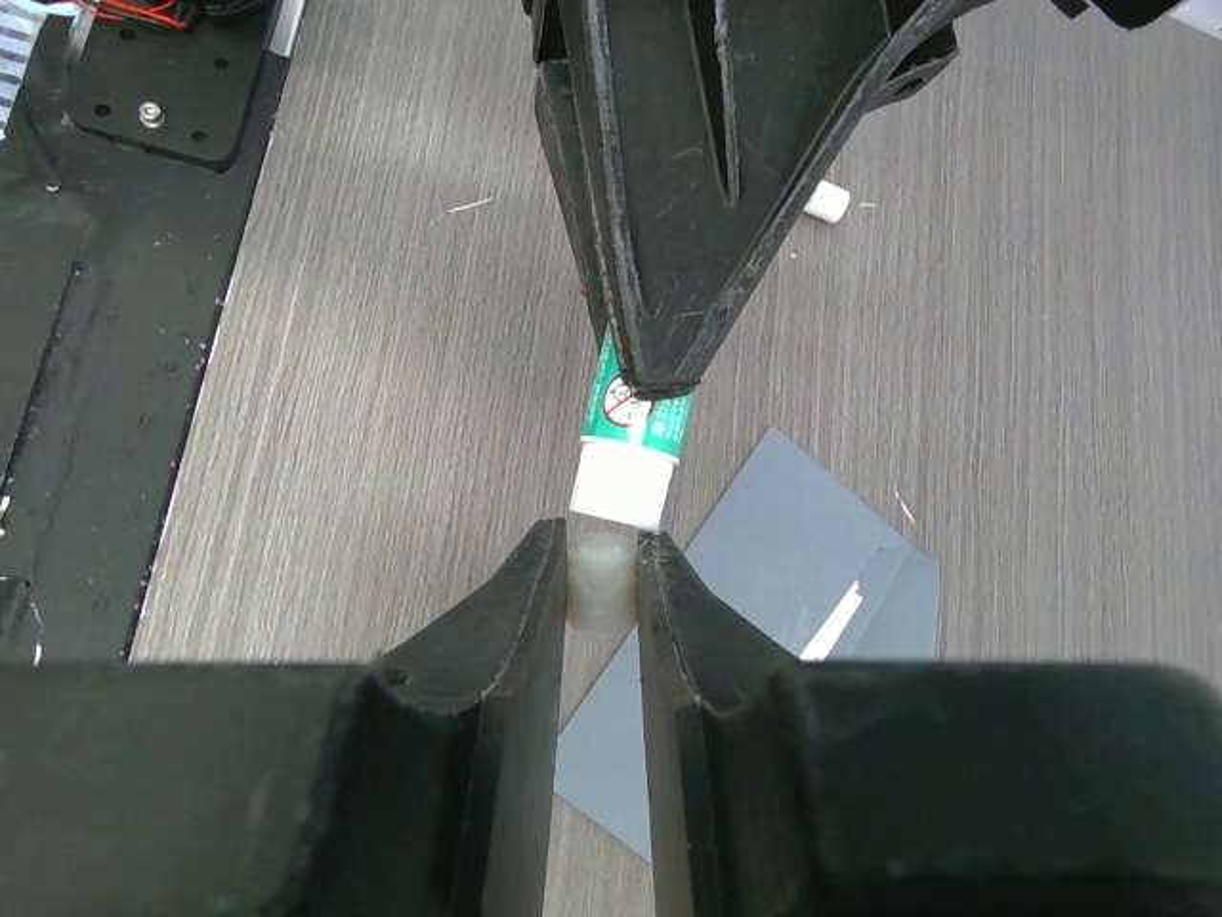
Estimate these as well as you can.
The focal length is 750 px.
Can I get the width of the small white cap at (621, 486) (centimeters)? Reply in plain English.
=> Just about 1.7 cm.
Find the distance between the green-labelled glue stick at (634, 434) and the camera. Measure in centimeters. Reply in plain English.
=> The green-labelled glue stick at (634, 434) sits about 13.6 cm away.
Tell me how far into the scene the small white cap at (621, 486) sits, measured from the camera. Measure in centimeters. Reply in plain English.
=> 13.7 cm from the camera.
